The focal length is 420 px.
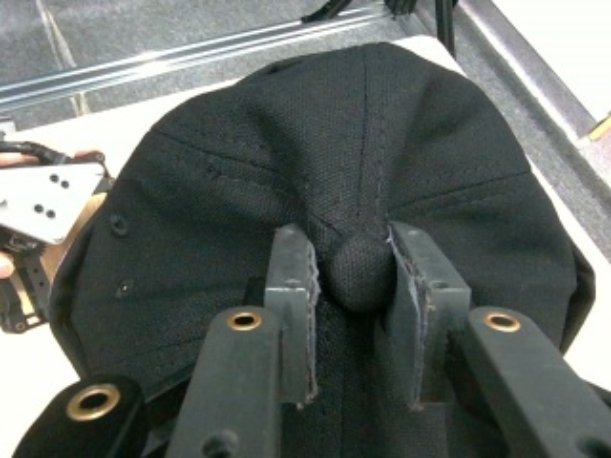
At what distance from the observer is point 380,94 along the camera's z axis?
0.122 metres

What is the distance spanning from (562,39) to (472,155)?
58.84 inches

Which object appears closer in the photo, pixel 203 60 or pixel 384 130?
pixel 384 130

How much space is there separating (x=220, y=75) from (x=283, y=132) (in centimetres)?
127.0

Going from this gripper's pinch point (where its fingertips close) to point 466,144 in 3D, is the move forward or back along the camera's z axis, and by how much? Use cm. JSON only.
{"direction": "forward", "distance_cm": 2.7}

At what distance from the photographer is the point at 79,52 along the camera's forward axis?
1228 millimetres

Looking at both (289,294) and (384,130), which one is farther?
(384,130)

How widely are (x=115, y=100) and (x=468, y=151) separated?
4.099 ft

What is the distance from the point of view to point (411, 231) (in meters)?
0.099

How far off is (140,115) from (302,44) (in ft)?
3.509

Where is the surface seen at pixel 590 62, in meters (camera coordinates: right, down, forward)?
(0.872, -0.511, 1.243)

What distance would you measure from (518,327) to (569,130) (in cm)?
159.6

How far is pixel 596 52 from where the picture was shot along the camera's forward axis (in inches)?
47.88

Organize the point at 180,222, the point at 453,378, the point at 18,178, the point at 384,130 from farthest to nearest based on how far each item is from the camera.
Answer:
the point at 18,178
the point at 180,222
the point at 384,130
the point at 453,378

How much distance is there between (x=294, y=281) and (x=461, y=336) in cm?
3.1

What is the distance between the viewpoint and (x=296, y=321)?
0.077 metres

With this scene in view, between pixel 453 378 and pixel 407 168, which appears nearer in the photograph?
pixel 453 378

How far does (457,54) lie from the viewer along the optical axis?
1495 millimetres

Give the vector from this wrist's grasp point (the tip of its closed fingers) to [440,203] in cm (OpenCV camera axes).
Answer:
(3.0, -1.4, 1.3)

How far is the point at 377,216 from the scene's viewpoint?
0.332 ft

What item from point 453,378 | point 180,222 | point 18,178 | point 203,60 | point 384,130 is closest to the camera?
point 453,378

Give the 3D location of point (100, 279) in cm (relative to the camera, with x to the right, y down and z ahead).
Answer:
(-7.6, 1.9, 15.5)

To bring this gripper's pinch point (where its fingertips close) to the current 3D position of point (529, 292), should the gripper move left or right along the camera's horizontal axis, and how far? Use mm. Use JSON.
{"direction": "right", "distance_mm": 58}

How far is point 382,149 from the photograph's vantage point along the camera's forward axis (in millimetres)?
111

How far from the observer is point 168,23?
132.6cm

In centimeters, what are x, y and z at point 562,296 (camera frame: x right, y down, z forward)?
(8.4, 2.2, 13.3)

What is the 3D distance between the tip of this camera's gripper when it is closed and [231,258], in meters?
0.036
